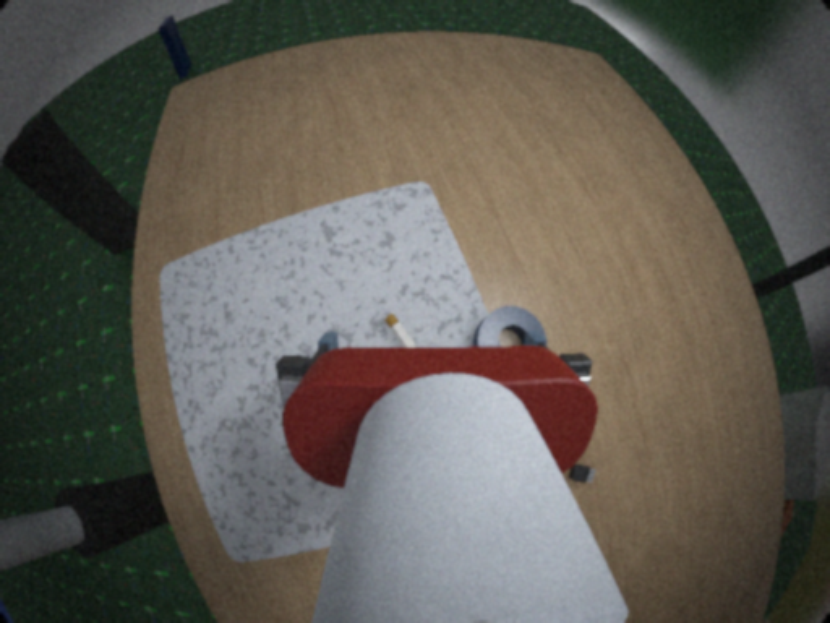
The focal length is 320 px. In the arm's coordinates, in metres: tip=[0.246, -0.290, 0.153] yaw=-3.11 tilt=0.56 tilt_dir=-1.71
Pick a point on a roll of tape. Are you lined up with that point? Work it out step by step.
Roll of tape: at (501, 320)
Going straight down, the gripper lands at: (413, 367)
Gap right in the image ≈ 0.076 m
Gap up in the image ≈ 0.040 m
Image right, in the arm's axes = (cos(yaw), sin(yaw)) = (cos(-3.11), sin(-3.11)) = (-1.000, -0.032)
Image up, in the arm's axes = (-sin(yaw), cos(yaw)) = (0.032, -1.000)
Move = gap right · image right + gap up · image up = 0.076 · (-1.000, -0.032) + 0.040 · (0.032, -1.000) = (-0.075, -0.042) m
New position = tip + move = (0.246, -0.290) + (-0.075, -0.042) = (0.171, -0.332) m
Distance to move = √((-0.075)² + (-0.042)²) = 0.086 m
Lined up (within 0.02 m)? 0.086 ≥ 0.02, so no
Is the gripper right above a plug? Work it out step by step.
Plug: at (581, 472)
Going straight down, the gripper lands at: (413, 367)
Gap right in the image ≈ 0.163 m
Gap up in the image ≈ -0.109 m
Image right, in the arm's axes = (cos(yaw), sin(yaw)) = (cos(-3.11), sin(-3.11)) = (-1.000, -0.032)
Image up, in the arm's axes = (-sin(yaw), cos(yaw)) = (0.032, -1.000)
Move = gap right · image right + gap up · image up = 0.163 · (-1.000, -0.032) + (-0.109) · (0.032, -1.000) = (-0.166, 0.104) m
New position = tip + move = (0.246, -0.290) + (-0.166, 0.104) = (0.080, -0.186) m
Distance to move = √((-0.166)² + 0.104²) = 0.196 m
Lined up (within 0.02 m)? 0.196 ≥ 0.02, so no
